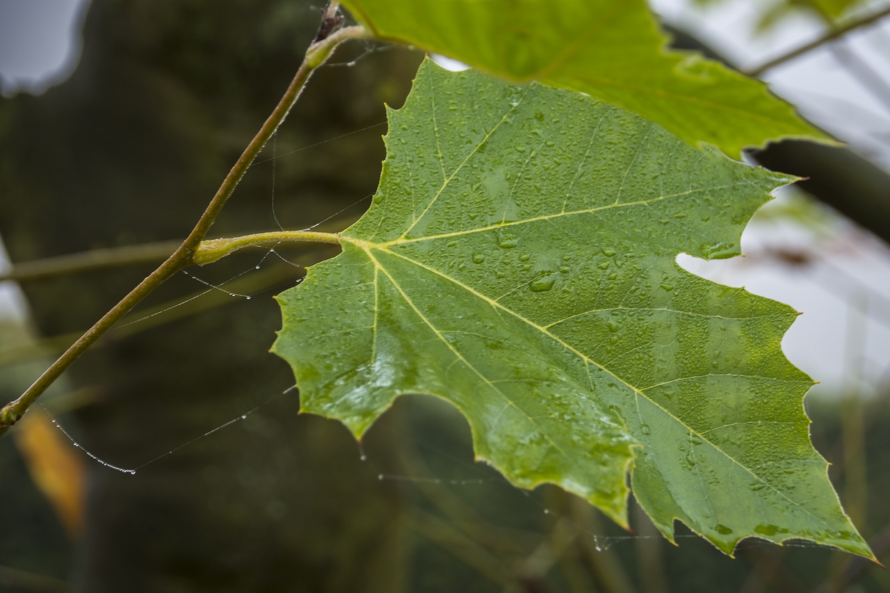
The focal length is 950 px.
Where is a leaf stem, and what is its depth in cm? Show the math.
Pixel: (256, 240)
Endpoints: (194, 252), (338, 234)
Span in the image = √((338 - 194)² + (252 - 234)²) = 145 px
Actual span ≈ 4.2 cm
Depth = focal length · actual span / span in the image = 950 · 4.2 / 145 = 27.5 cm
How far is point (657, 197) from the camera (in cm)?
30.0
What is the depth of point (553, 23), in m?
0.202
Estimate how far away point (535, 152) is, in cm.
29.5
